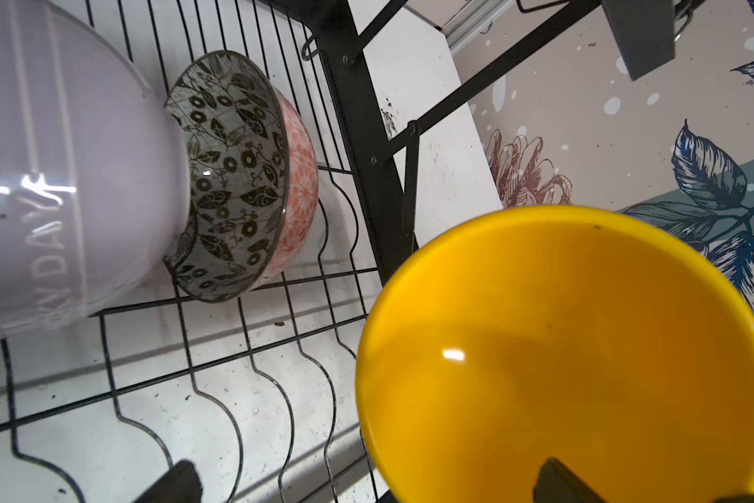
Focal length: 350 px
If you kept only the pixel columns with index above width / 2, would the part of the dish rack at <30, 430> still be visible?
no

To drag the patterned bowl at <255, 188> toward the middle of the image, which side of it do you hold, left or right?
right

Does the left side of the frame lie nearer to the dish rack at <30, 430> than the right side does?
yes

